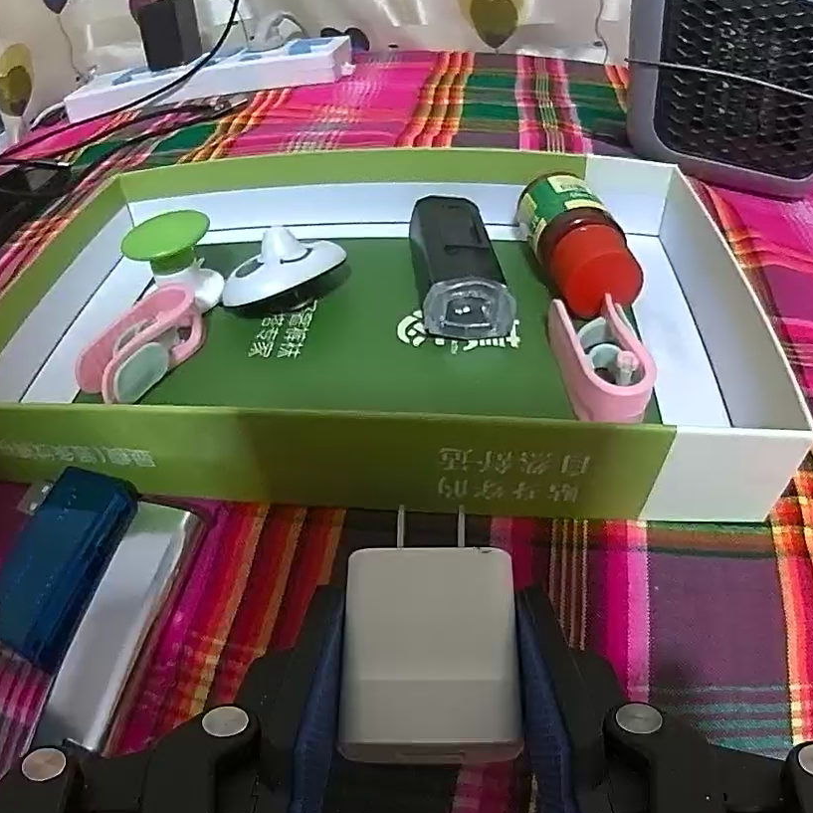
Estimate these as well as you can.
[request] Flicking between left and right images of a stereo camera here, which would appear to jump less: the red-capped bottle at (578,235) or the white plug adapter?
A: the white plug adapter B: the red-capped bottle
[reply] B: the red-capped bottle
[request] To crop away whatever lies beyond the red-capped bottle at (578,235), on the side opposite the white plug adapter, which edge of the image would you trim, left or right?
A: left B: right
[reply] B: right
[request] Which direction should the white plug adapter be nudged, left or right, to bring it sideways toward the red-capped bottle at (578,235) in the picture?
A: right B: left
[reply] A: right
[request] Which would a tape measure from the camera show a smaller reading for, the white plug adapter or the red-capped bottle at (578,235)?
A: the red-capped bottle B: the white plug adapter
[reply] B: the white plug adapter
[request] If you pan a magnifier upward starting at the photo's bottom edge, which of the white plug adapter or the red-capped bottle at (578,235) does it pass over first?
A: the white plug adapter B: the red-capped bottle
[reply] A: the white plug adapter
